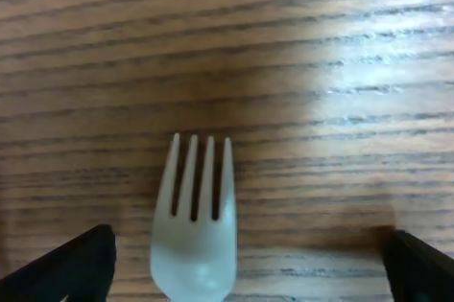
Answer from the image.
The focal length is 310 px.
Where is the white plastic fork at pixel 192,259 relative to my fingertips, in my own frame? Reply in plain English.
0.017 meters to the left, 0.002 meters down and 0.005 meters back in the gripper frame.
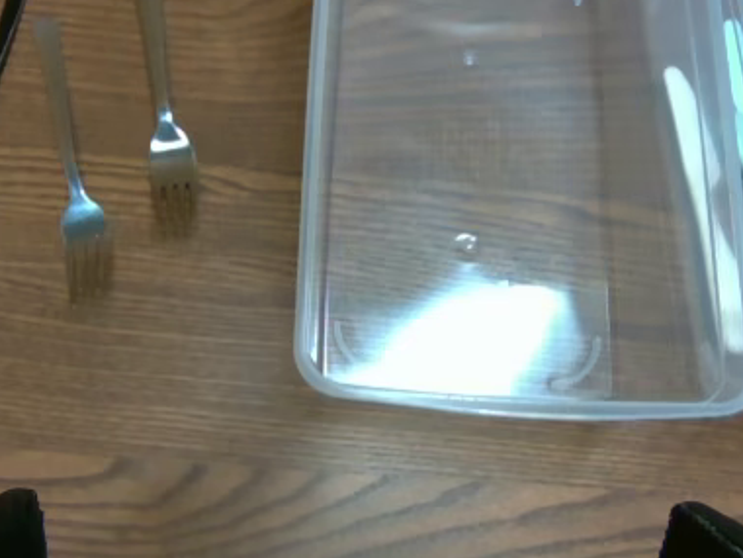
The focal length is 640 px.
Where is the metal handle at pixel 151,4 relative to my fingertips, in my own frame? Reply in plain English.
0.122 meters to the left, 0.063 meters up and 0.344 meters forward in the gripper frame.
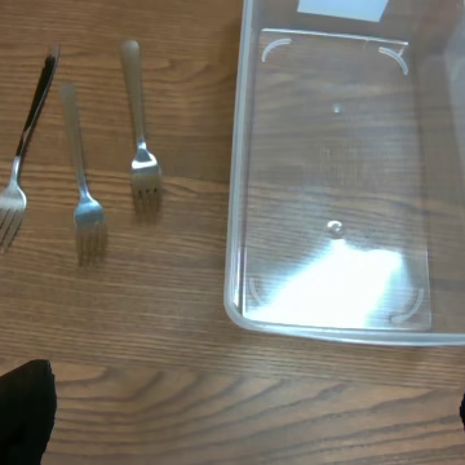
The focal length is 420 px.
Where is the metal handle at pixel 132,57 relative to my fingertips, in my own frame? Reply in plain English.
0.123 meters to the left, 0.048 meters up and 0.360 meters forward in the gripper frame.
